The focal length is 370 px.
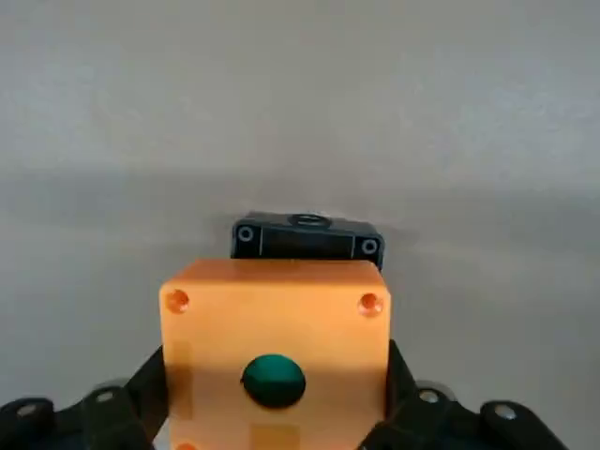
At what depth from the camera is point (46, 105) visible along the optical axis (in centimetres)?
18.9

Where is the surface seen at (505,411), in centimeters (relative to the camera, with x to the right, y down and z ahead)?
(5.2, 4.6, 9.1)

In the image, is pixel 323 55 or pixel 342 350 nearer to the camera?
pixel 342 350

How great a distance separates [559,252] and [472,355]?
7.3 cm

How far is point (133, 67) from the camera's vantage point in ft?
0.60

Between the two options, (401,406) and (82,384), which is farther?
(82,384)

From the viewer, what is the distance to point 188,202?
0.640 ft

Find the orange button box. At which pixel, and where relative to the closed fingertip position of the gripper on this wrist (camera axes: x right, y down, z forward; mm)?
(276, 361), offset (0, -7, -35)

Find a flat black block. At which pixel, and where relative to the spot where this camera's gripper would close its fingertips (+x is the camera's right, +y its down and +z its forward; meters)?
[306,238], offset (0.010, -0.047, 0.008)

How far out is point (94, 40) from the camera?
0.597 ft

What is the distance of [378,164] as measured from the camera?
0.19 m

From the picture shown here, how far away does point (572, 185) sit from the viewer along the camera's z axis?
0.18 meters

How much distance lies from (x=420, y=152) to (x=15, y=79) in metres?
0.21

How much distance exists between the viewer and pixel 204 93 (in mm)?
184

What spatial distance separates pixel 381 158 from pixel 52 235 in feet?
0.61

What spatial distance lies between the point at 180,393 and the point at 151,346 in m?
0.10

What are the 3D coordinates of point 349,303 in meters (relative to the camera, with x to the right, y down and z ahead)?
(0.015, 0.023, 0.117)

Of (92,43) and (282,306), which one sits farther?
(92,43)

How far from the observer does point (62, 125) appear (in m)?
0.19
